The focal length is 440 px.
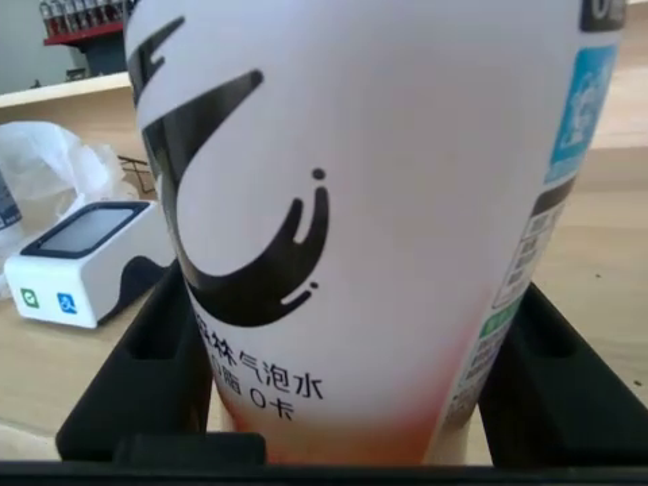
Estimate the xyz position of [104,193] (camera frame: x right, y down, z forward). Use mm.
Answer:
(-257, -58, 509)

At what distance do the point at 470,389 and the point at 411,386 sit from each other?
0.015 metres

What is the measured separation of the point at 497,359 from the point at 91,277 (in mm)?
323

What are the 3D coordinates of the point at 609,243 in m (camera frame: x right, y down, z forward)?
(0.215, 0.001, 0.343)

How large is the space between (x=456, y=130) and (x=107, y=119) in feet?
2.645

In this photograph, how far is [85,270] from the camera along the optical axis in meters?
0.326

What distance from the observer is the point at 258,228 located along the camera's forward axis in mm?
57

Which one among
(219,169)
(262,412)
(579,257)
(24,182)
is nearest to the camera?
(219,169)

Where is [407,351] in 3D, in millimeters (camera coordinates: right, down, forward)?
(12, 16, 65)

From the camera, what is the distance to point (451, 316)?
6.3cm

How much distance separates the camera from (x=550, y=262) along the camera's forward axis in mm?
335

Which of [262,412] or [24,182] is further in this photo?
[24,182]

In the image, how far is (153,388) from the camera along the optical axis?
7.5 cm

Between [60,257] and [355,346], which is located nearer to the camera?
[355,346]

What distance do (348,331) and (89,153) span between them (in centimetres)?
57.9

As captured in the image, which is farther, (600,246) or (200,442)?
(600,246)

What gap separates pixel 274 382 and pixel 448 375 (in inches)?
1.08

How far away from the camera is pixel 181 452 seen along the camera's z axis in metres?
0.061

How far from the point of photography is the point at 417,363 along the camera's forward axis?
66 millimetres

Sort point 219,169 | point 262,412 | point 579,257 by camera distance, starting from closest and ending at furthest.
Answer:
point 219,169 < point 262,412 < point 579,257

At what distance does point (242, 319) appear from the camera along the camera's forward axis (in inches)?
2.65

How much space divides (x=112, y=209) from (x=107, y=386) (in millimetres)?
369

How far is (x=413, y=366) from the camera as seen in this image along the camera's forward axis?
6.6cm
